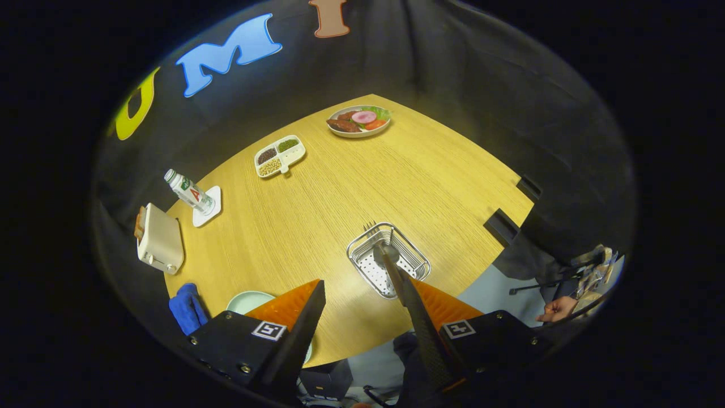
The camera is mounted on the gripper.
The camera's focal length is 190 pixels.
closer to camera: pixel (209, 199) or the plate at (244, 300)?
plate at (244, 300)
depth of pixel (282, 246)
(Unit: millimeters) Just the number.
338
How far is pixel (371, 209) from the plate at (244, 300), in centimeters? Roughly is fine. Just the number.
33
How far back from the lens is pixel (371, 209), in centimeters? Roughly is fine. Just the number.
36
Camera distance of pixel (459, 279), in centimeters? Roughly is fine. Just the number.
27
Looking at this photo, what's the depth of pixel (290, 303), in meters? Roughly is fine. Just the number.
0.10
